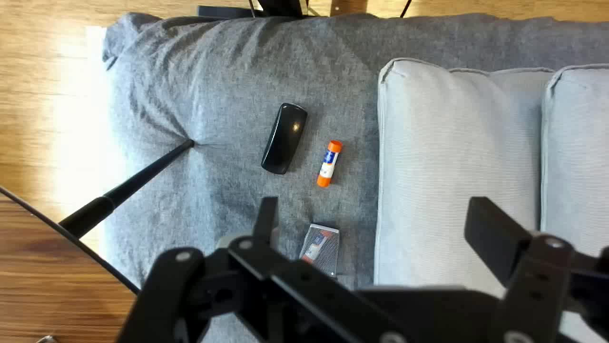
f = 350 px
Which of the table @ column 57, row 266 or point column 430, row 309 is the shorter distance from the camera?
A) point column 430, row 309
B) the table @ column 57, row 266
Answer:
A
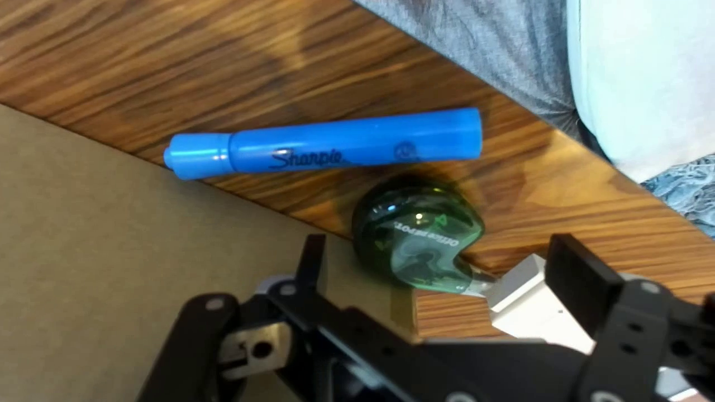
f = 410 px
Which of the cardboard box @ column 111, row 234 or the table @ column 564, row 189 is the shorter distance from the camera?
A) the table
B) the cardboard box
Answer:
B
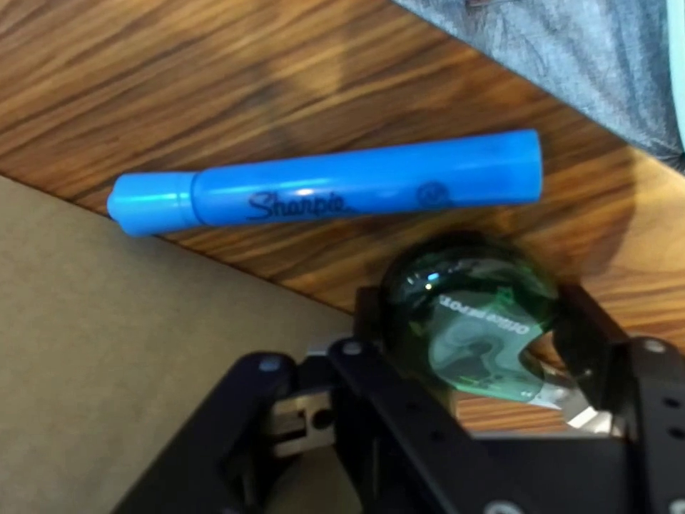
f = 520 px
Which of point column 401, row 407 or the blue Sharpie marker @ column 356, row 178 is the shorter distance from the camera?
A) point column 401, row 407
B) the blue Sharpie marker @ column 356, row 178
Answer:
A
